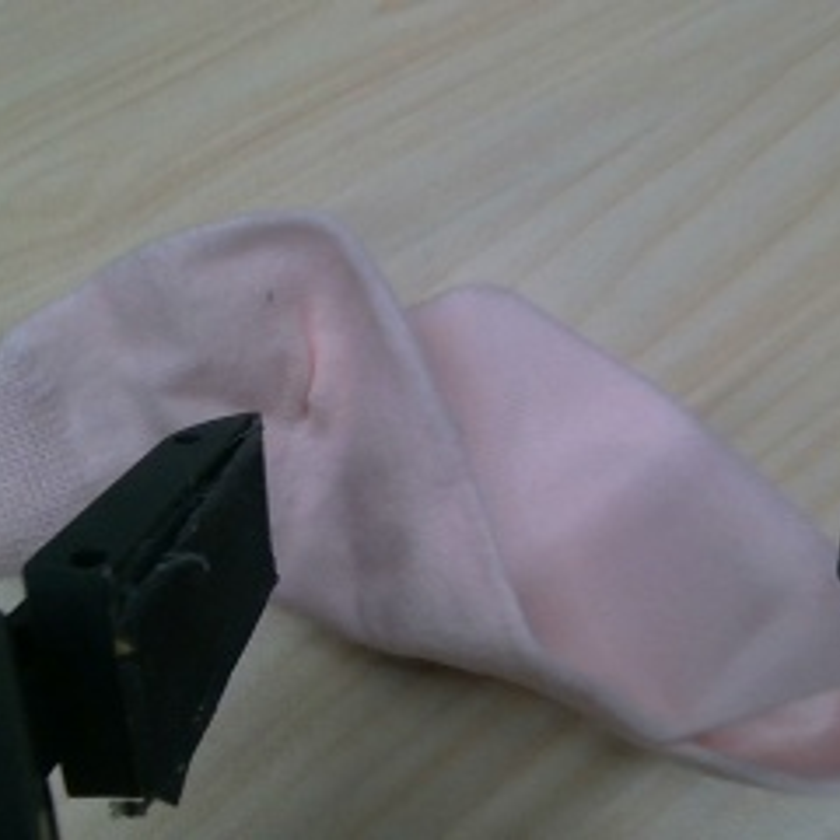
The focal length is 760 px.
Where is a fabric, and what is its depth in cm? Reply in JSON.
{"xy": [533, 537], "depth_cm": 10.8}
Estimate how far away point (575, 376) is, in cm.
12.6
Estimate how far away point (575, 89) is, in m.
0.157
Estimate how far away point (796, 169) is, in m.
0.155
